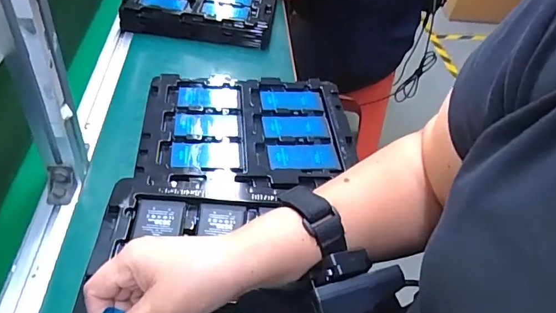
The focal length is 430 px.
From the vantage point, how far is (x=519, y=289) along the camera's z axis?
15.6 cm

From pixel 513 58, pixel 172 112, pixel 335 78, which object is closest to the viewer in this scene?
pixel 513 58

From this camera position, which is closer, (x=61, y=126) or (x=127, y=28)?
(x=61, y=126)

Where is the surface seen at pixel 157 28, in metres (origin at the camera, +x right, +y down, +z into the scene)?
(-0.227, -0.238, 0.796)

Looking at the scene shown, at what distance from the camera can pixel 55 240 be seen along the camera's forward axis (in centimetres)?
46.5

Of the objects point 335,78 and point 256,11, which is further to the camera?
point 335,78

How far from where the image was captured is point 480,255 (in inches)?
6.86

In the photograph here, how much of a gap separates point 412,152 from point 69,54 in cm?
101.1

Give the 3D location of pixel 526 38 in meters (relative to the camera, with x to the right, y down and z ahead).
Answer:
(0.109, -0.052, 0.203)

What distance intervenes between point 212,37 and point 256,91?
22.3cm

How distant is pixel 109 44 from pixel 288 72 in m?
0.343

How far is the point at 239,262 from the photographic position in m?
0.287

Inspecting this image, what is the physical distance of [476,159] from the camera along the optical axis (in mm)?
204

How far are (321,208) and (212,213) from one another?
136 mm

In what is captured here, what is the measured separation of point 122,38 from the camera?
789mm

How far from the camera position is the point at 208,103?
609 mm

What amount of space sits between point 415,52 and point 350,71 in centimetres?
18.3

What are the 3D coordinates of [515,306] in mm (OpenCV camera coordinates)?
(83, 53, 155)

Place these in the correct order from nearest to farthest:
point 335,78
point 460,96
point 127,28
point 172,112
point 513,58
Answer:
point 513,58 → point 460,96 → point 172,112 → point 127,28 → point 335,78

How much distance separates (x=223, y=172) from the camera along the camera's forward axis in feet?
1.697

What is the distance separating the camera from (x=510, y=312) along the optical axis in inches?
6.15

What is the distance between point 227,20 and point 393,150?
542 mm

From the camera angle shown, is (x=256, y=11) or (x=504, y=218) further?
(x=256, y=11)
